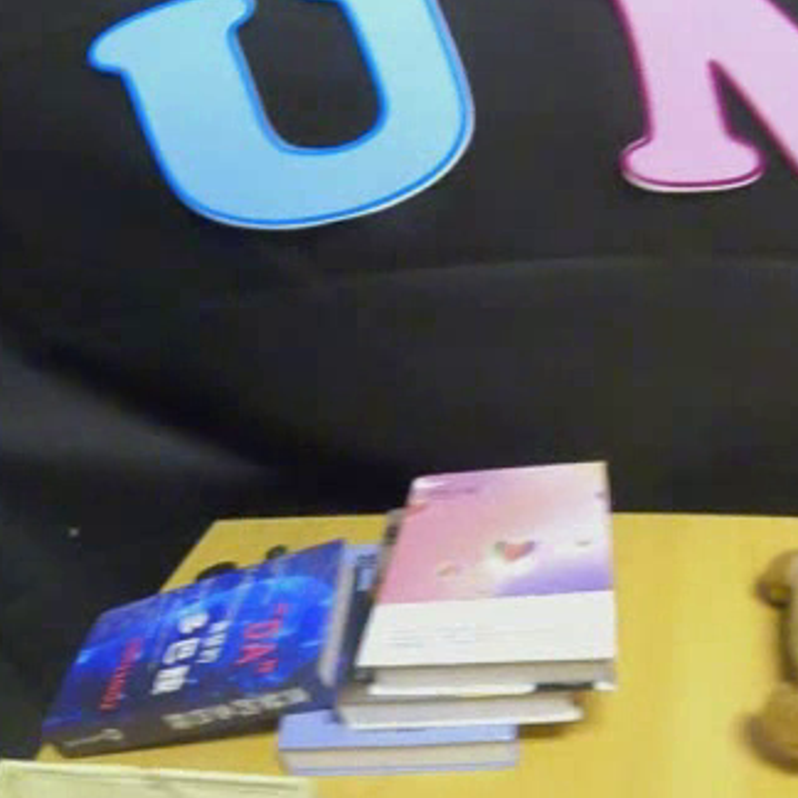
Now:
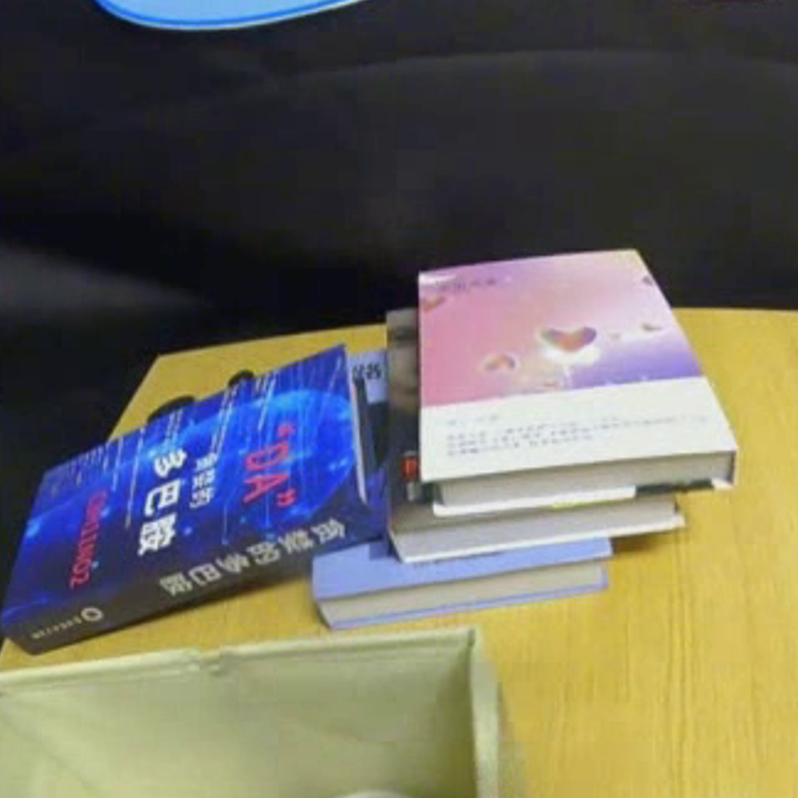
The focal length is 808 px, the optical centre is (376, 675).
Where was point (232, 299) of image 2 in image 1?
[288, 472]
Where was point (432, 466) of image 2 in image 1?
[369, 655]
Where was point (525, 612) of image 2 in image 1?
[440, 779]
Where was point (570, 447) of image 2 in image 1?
[480, 647]
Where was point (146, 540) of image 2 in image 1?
[161, 683]
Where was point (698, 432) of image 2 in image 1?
[586, 641]
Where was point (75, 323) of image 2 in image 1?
[157, 476]
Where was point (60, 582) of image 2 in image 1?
[93, 705]
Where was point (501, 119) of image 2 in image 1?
[511, 332]
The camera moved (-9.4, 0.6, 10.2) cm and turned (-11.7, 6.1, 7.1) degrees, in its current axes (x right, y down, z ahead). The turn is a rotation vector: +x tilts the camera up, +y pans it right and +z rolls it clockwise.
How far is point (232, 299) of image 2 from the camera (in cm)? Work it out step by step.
Same point in image 1: (288, 472)
Lens distortion: too large to triangulate
Depth by eye ≈ 68.8 cm
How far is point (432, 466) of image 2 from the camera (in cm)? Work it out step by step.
Same point in image 1: (369, 655)
Lens distortion: too large to triangulate
Depth by eye ≈ 38.7 cm
